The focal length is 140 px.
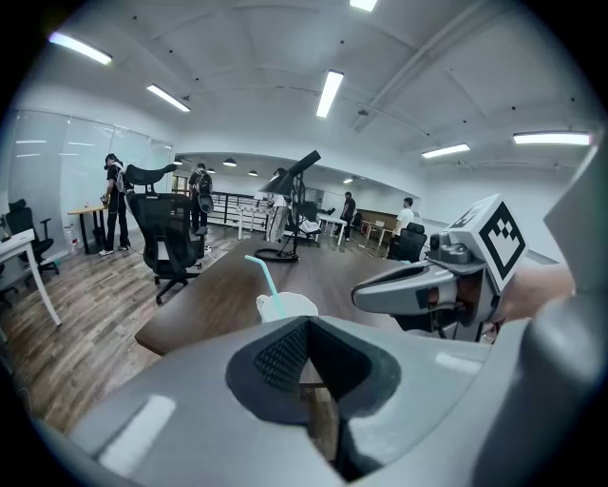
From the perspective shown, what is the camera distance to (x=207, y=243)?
8.245ft

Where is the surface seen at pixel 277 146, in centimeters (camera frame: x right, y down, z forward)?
(-70.9, -255.7, 323.4)

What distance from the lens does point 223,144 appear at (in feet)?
10.196

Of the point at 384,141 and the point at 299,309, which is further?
the point at 384,141

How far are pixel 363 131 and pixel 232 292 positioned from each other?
4.649 metres

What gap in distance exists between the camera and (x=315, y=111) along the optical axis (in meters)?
2.912

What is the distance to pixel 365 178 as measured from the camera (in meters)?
3.673

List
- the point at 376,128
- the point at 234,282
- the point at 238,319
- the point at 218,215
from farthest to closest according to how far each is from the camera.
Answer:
1. the point at 218,215
2. the point at 376,128
3. the point at 234,282
4. the point at 238,319

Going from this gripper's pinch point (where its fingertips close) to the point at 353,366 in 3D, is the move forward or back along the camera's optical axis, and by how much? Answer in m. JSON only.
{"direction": "back", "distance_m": 0.051}

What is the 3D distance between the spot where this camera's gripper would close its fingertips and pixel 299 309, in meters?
0.161

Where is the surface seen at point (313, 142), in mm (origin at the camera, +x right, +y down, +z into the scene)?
(196, -2665, 3242)

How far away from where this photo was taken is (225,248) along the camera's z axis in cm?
246.1

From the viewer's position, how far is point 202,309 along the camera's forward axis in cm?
28.2

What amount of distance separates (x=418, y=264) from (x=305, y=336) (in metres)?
0.163

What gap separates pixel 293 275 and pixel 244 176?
472.3 centimetres

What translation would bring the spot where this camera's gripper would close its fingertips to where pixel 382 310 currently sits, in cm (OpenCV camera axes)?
(6.9, 1.2, 1.6)

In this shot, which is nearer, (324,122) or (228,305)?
(228,305)

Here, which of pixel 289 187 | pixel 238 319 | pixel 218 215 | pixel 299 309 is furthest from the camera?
pixel 218 215

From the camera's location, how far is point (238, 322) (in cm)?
27.9

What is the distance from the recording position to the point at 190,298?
30.2cm

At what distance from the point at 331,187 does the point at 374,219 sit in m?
2.236

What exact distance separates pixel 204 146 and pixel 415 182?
6475 millimetres

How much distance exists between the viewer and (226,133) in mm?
2997

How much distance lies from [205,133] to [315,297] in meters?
4.996

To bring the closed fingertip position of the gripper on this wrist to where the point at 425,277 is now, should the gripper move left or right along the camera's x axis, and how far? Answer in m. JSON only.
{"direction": "right", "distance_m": 0.106}

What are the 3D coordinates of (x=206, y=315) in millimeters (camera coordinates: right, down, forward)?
(-225, 160, 270)

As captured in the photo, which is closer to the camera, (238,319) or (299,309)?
(299,309)
